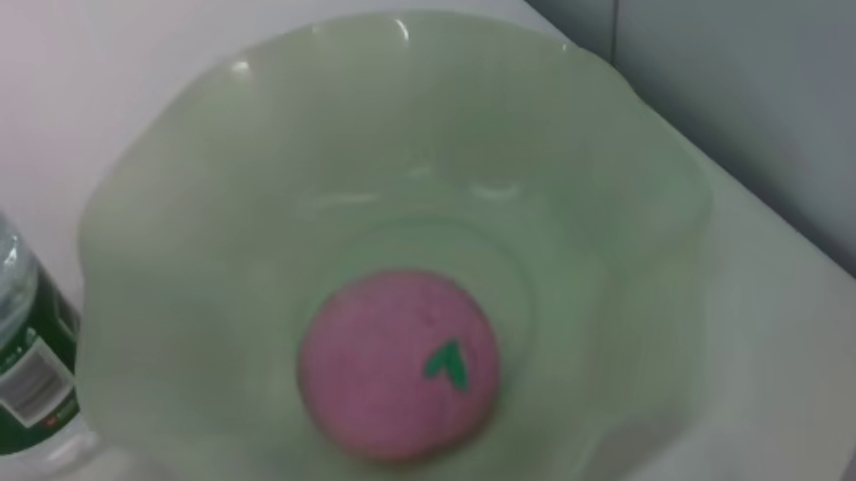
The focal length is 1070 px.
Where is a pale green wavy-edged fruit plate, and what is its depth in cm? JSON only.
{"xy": [471, 149], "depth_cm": 43.3}
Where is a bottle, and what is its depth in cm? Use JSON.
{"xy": [45, 433], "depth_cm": 35.1}
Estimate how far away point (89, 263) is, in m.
0.353
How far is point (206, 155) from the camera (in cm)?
39.4
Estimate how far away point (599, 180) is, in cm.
40.9
